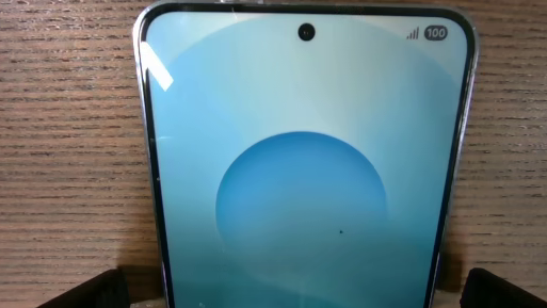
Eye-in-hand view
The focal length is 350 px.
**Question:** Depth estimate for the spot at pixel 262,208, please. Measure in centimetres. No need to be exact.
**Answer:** About 8 centimetres

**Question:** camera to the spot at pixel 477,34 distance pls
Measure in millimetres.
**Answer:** About 78 millimetres

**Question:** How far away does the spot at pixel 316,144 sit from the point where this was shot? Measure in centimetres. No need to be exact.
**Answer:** About 8 centimetres

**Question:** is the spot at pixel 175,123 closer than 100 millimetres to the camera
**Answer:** Yes

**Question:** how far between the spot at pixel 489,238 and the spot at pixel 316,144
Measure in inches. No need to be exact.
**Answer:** About 2 inches

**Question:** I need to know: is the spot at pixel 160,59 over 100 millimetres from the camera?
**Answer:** No

